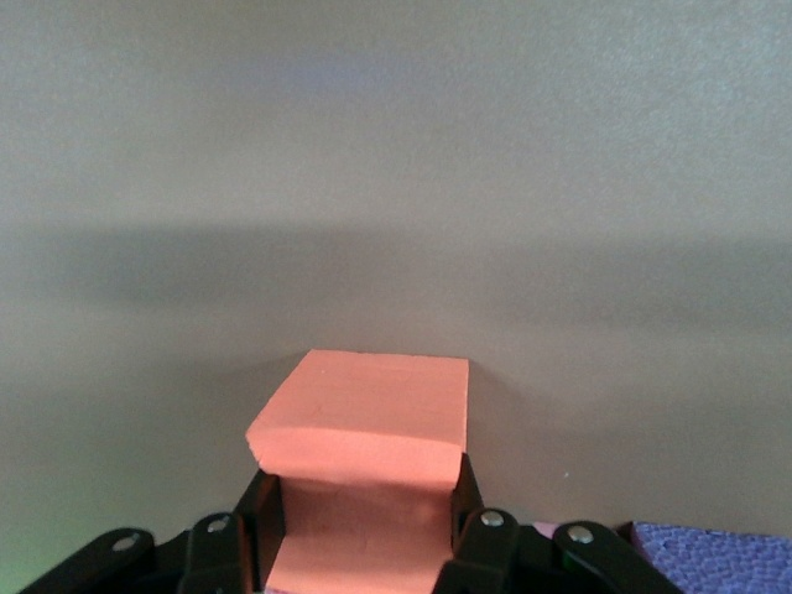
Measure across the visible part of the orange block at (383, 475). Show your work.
Real size ~ 5.3 cm
Edge pixels: (264, 469), (456, 480)
Size in the image = sqrt((456 - 264)**2 + (480 - 469)**2) = 192 px
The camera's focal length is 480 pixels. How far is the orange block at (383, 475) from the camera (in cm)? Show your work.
Depth = focal length * real size / size in the image = 480 * 5.3 / 192 = 13.2 cm
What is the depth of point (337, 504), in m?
0.133
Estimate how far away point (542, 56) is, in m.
0.153
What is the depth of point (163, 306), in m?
0.196
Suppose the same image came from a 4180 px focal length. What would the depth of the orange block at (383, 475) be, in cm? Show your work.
Depth = focal length * real size / size in the image = 4180 * 5.3 / 192 = 115.4 cm
